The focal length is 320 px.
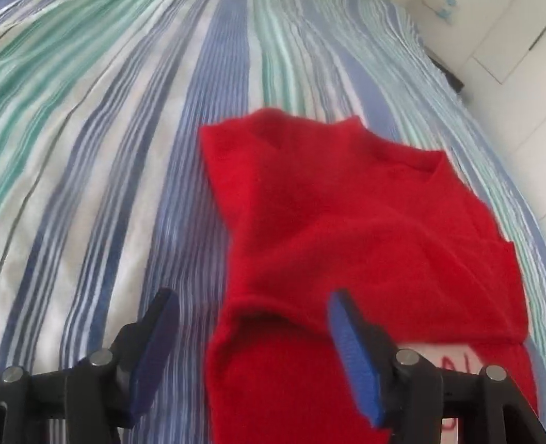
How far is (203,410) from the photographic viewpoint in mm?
122

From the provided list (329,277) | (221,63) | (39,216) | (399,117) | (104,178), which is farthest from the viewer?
(399,117)

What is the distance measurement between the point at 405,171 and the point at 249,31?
10.61 inches

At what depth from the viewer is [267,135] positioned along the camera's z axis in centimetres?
21.6

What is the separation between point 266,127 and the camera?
21.9 cm

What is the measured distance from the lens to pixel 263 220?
0.177 meters

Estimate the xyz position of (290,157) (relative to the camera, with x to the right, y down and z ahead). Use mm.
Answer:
(13, -46, 224)

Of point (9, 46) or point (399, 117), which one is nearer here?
point (9, 46)

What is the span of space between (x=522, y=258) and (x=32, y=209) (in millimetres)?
573

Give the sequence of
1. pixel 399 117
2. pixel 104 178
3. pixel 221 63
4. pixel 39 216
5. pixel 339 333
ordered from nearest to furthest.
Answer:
pixel 339 333
pixel 39 216
pixel 104 178
pixel 221 63
pixel 399 117

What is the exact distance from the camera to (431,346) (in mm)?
196

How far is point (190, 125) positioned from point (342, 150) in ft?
0.438

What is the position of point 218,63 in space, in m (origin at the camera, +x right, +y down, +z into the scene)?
(-0.052, -0.155, 0.279)

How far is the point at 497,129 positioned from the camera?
1302 mm

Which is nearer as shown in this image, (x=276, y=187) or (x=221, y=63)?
(x=276, y=187)

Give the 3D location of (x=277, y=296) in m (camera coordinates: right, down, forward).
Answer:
(0.003, 0.038, 0.159)

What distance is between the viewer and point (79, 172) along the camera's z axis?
15.3cm

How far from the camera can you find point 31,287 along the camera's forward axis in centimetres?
11.0

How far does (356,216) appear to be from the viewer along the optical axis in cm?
22.2

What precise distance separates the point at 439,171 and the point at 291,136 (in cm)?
19.9

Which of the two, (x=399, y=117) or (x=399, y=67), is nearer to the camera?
(x=399, y=117)

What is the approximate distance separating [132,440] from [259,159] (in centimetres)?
16.7

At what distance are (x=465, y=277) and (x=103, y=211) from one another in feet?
0.907
